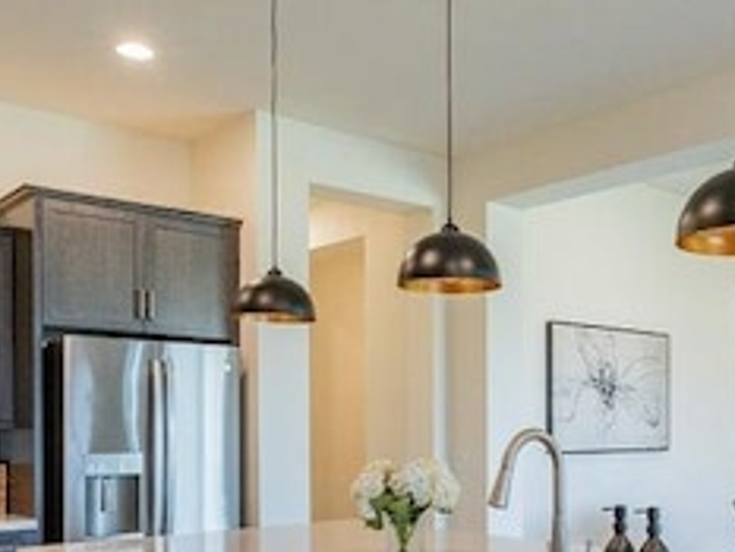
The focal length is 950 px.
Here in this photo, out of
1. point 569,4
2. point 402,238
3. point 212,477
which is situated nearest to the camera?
point 569,4

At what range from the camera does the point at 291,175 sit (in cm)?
547

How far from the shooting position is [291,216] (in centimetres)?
539

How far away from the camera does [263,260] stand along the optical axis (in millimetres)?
5271

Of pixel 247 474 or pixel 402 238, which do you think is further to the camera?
pixel 402 238

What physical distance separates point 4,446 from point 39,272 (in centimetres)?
95

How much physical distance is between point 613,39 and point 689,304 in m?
3.91

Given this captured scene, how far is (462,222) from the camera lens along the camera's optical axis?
19.9 ft

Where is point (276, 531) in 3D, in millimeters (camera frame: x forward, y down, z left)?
(3646, 986, 340)

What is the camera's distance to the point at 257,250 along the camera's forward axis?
5288mm

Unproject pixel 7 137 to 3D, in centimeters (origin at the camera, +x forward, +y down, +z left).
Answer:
(543, -66, 179)

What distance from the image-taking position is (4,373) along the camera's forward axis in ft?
16.0

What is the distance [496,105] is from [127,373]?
2.30 metres

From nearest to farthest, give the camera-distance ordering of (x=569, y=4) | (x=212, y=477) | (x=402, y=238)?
(x=569, y=4)
(x=212, y=477)
(x=402, y=238)

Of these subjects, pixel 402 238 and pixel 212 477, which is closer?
pixel 212 477

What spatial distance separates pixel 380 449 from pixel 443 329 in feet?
3.51

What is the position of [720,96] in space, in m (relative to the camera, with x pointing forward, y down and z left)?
(4.51, -0.85, -1.70)

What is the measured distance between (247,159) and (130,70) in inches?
30.8

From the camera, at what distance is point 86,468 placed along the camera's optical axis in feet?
15.0

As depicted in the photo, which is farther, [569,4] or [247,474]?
[247,474]

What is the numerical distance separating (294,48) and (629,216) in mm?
3538

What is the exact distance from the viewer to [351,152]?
574 cm

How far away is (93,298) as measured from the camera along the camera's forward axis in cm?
487
